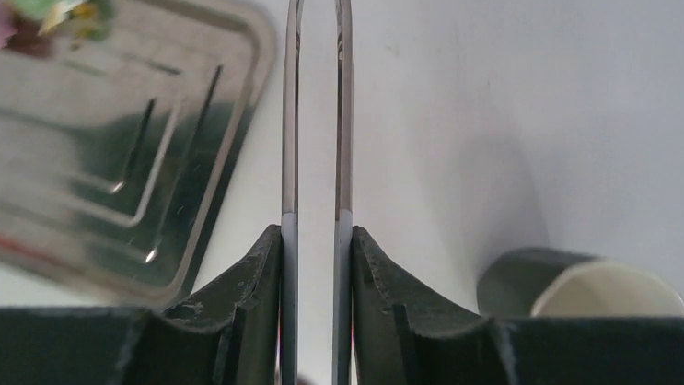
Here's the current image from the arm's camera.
The white cup and the tray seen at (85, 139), which one is more close to the robot fingers?
the white cup
